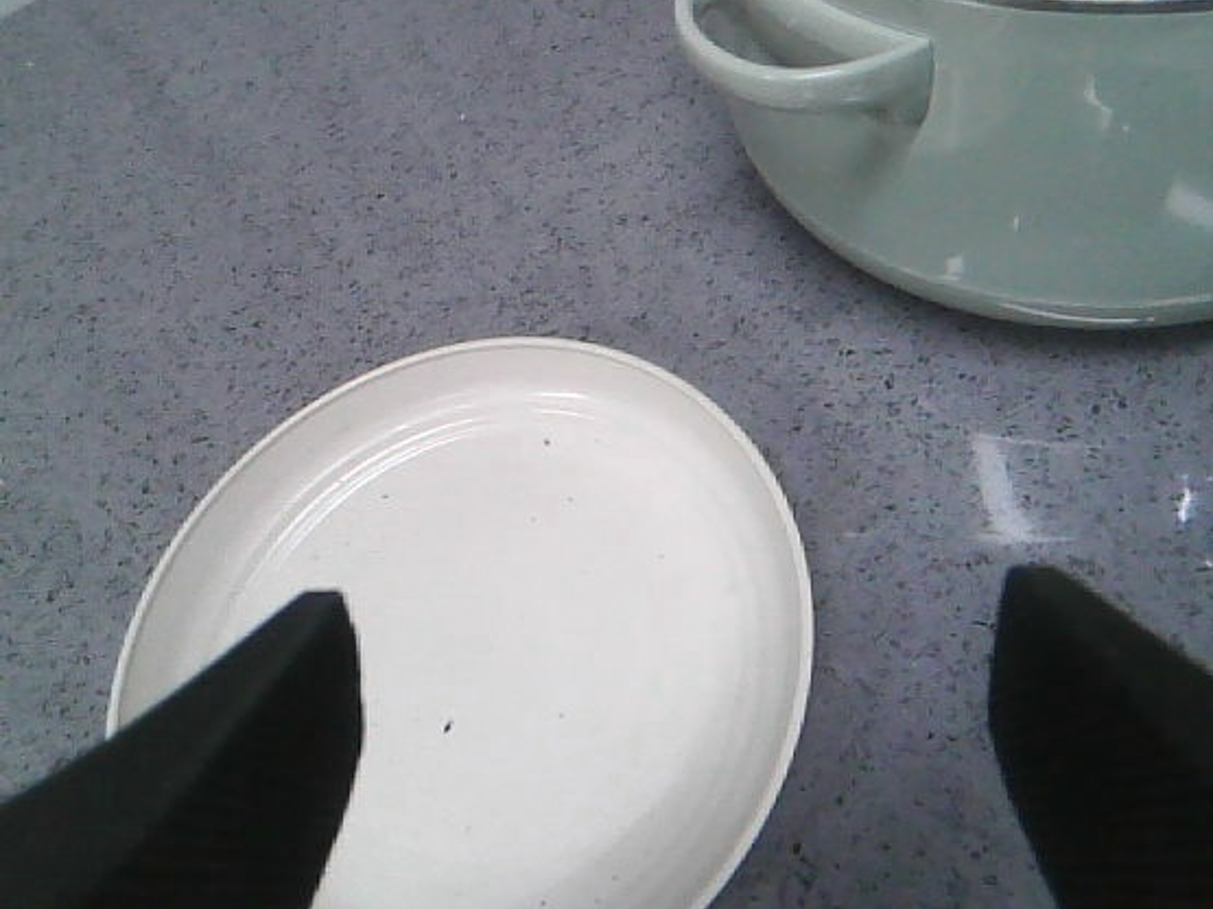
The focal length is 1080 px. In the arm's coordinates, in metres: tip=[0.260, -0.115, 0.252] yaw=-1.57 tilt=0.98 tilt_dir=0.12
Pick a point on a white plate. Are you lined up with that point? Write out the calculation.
White plate: pixel (560, 545)
Where the gripper would land if it went straight down: (790, 903)
Offset right in the picture ≈ -0.063 m
Offset up in the picture ≈ 0.098 m
Picture right, in the arm's axes = (cos(yaw), sin(yaw)) = (cos(-1.57), sin(-1.57)) = (0.001, -1.000)
Picture up, in the arm's axes = (-sin(yaw), cos(yaw)) = (1.000, 0.001)
Move = offset right × picture right + offset up × picture up = -0.063 × (0.001, -1.000) + 0.098 × (1.000, 0.001) = (0.098, 0.063) m
Target = tip + move = (0.260, -0.115) + (0.098, 0.063) = (0.358, -0.052) m
Distance to move = √(0.098² + 0.063²) = 0.117 m
Lined up (within 0.02 m)? 0.117 ≥ 0.02, so no
